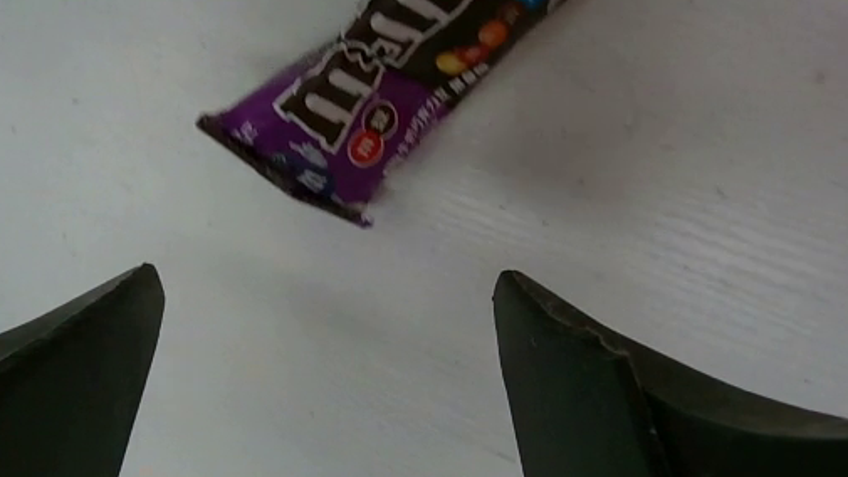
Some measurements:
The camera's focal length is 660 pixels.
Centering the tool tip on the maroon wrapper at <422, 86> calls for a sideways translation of 2.5 cm to the right.
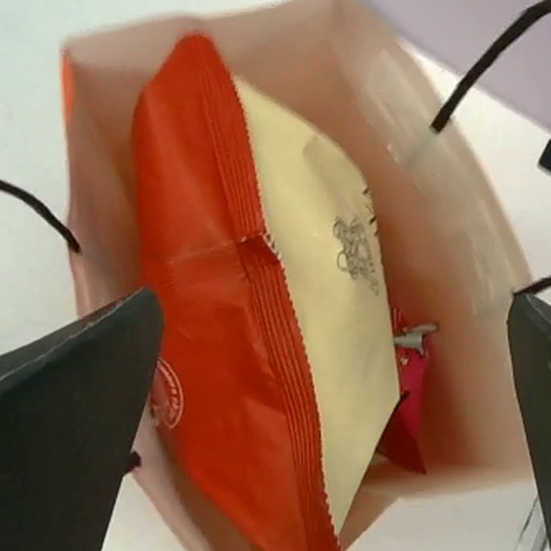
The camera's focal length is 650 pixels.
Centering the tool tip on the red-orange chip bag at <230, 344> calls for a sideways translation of 3.5 cm to the left.
